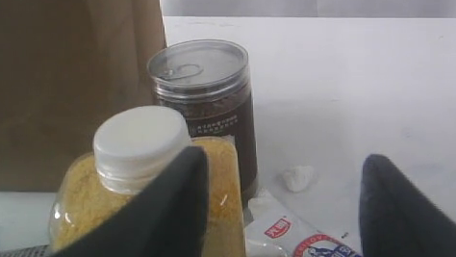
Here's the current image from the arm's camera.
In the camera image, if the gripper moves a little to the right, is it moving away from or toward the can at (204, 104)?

Away from

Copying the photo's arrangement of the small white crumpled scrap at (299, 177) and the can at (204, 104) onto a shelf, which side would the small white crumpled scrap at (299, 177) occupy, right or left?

Right

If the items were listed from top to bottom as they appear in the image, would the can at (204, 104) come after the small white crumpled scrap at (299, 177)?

No

